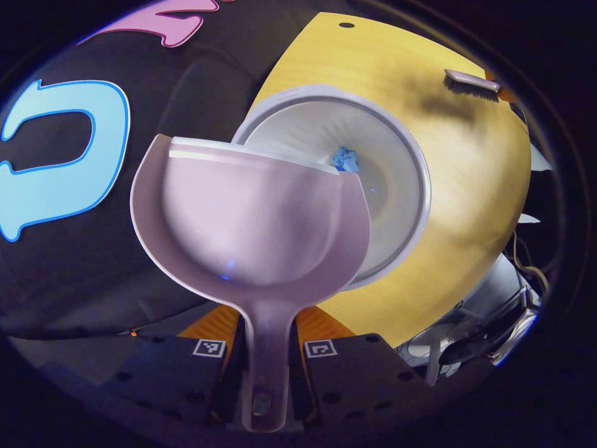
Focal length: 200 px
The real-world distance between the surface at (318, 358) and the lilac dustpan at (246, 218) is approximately 12.2 centimetres.
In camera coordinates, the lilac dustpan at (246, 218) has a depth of 15.2 centimetres.
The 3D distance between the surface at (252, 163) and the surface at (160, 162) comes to 8.1 centimetres.
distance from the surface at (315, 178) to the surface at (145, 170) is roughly 14.5 centimetres
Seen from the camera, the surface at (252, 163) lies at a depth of 15.6 centimetres.
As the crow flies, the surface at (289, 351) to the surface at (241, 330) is 3.0 centimetres.
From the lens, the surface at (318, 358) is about 6.5 centimetres away.
